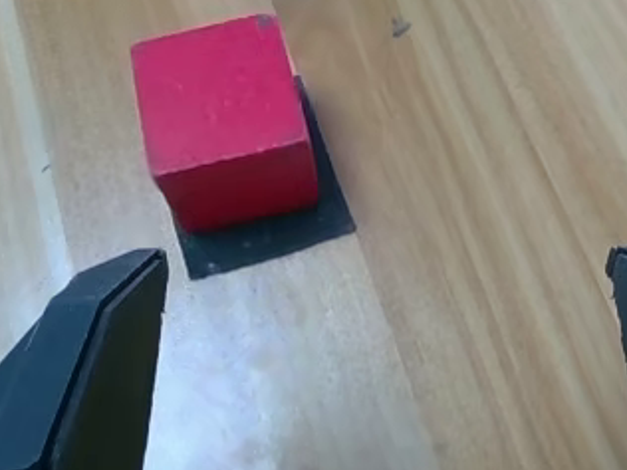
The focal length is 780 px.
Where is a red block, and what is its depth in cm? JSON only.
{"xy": [219, 98], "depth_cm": 20.5}
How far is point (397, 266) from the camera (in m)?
0.22
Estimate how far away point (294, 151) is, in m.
0.20
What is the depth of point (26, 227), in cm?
24.0
